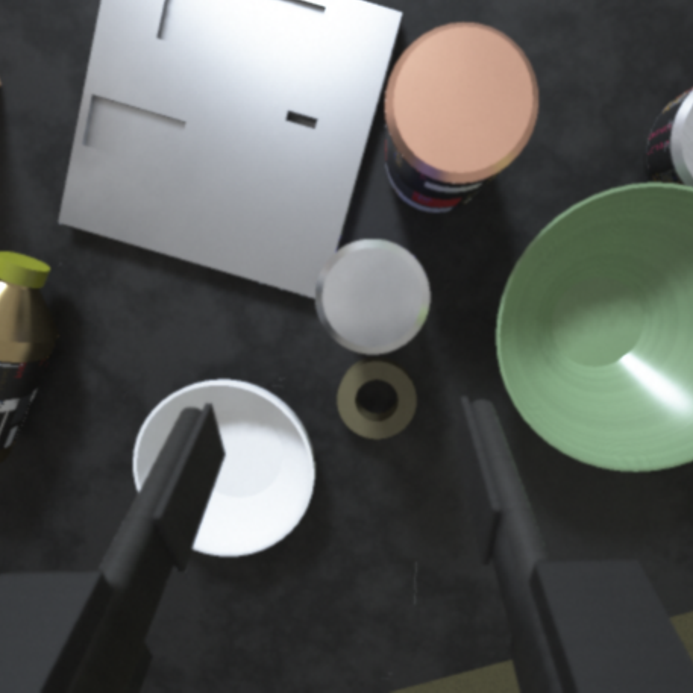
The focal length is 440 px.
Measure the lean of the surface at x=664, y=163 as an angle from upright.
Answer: approximately 1°
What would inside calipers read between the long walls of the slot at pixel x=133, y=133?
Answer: approximately 4cm
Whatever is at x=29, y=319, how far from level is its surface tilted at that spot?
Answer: approximately 76°
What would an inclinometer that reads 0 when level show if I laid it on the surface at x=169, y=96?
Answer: approximately 0°
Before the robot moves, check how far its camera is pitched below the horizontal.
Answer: approximately 79°
